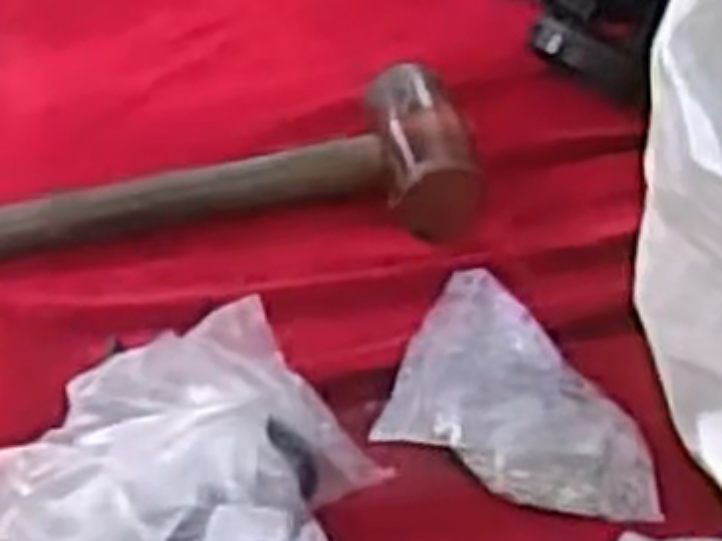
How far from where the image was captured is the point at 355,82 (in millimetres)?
962

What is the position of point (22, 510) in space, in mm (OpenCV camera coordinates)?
(-114, 81, 525)

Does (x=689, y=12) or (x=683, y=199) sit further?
(x=689, y=12)

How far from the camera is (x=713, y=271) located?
65.7cm

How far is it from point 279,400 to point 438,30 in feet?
1.411

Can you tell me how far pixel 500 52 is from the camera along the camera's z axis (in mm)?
969

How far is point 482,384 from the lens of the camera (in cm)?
74.3

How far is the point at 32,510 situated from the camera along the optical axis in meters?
0.526

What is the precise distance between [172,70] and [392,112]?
0.609ft

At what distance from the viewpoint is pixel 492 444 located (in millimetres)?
712

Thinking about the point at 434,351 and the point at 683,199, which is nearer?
the point at 683,199

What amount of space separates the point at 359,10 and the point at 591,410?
15.48 inches

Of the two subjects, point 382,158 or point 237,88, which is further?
point 237,88

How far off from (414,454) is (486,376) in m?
0.055

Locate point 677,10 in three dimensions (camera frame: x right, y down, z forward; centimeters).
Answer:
(14.4, -11.9, 72.5)

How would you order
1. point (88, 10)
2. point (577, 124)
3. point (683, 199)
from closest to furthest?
point (683, 199) < point (577, 124) < point (88, 10)

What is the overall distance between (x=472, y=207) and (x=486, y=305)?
12.3cm

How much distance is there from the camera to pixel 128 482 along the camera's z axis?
0.557m

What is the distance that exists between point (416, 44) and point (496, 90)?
0.229ft

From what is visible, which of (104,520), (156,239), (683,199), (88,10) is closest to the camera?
(104,520)

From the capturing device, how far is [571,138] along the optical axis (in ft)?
3.004

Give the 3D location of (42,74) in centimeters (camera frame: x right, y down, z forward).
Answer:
(-20.2, -12.5, 98.2)

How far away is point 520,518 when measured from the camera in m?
0.700
